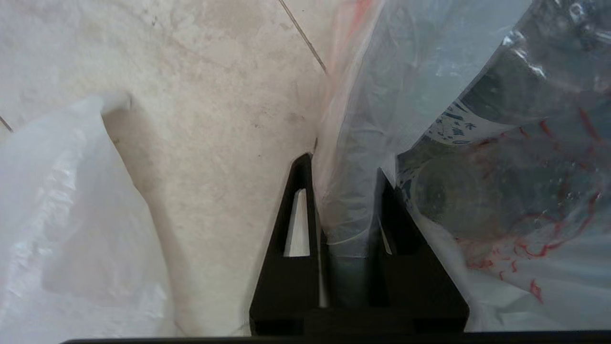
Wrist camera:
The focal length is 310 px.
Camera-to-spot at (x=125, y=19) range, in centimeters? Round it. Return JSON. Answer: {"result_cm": 33}
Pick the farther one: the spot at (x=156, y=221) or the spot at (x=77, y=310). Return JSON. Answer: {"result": "spot at (x=156, y=221)"}
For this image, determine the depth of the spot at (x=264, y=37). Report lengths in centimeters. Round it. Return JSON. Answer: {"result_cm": 33}
